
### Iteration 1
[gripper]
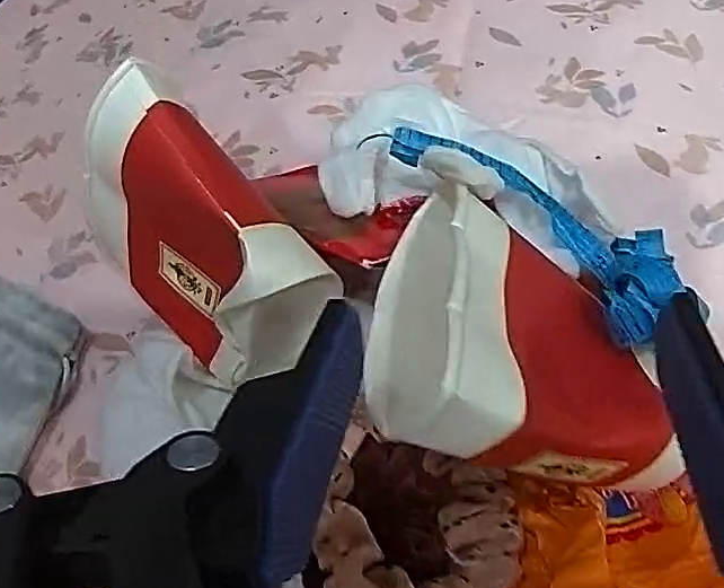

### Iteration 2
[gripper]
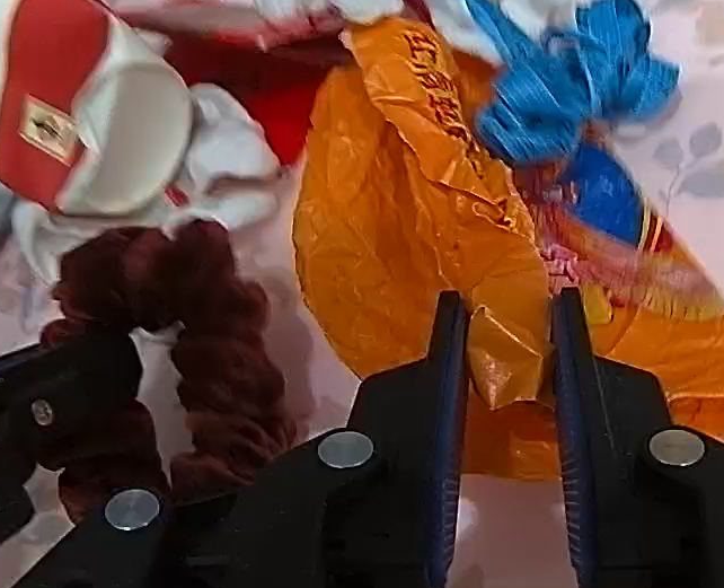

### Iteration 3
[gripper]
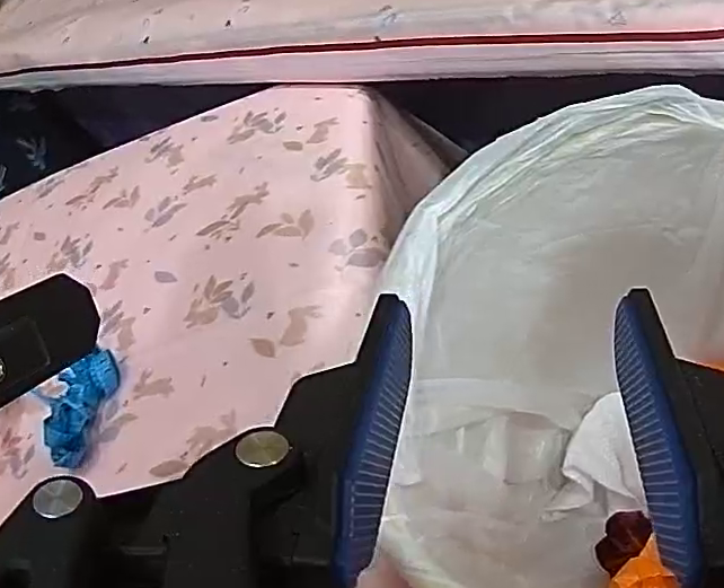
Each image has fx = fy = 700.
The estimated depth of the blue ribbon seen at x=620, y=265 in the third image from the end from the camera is 0.191 m.
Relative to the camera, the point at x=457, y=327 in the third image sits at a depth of 0.323 m.
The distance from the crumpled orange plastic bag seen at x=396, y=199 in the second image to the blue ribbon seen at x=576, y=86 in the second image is 0.057 m.
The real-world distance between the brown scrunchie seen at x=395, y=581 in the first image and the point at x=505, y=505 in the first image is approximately 0.041 m.
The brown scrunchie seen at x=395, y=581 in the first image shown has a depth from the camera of 0.166 m.
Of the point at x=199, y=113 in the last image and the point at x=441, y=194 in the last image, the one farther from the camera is the point at x=199, y=113 in the last image.
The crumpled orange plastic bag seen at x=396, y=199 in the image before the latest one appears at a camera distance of 0.168 m.
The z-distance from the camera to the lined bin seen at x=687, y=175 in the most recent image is 0.308 m.
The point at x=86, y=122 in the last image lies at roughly 0.941 m from the camera.
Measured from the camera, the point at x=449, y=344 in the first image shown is 0.140 m away.
